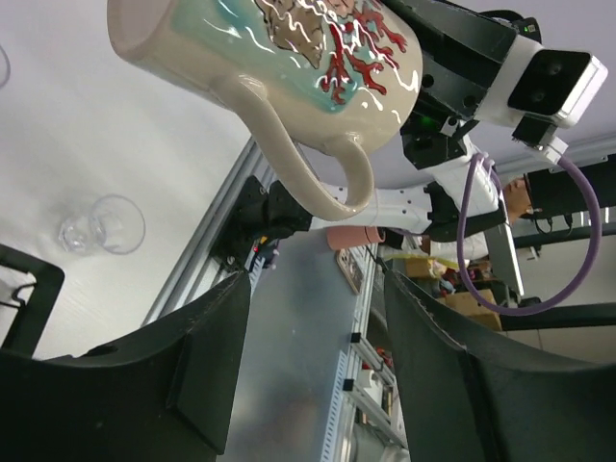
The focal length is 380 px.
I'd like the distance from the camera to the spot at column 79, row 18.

466 millimetres.

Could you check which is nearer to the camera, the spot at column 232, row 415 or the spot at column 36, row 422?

The spot at column 36, row 422.

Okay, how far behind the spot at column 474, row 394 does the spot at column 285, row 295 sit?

689 millimetres.

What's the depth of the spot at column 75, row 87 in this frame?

446 millimetres.

